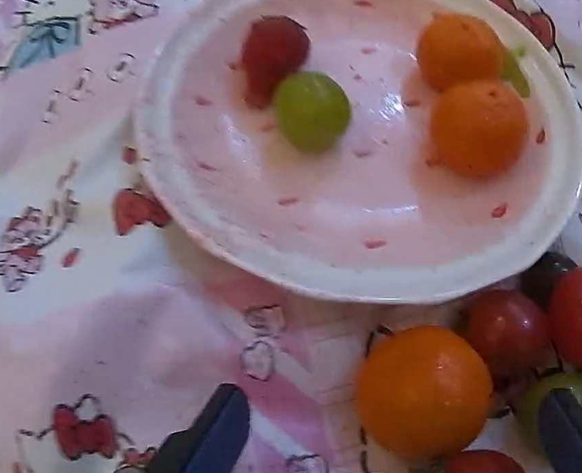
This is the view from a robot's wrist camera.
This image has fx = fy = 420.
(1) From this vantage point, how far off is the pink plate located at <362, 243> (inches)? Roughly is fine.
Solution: ~6 inches.
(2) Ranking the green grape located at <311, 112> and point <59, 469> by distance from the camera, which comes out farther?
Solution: The green grape located at <311, 112>.
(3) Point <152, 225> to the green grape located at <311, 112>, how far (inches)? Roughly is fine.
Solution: ~3 inches.
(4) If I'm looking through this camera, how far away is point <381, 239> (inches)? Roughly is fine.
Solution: ~6 inches.
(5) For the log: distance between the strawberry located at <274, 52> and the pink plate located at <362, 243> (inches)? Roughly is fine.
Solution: ~4 inches.
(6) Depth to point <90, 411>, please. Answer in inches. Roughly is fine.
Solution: ~5 inches.
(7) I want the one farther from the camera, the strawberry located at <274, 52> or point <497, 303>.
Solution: The strawberry located at <274, 52>.
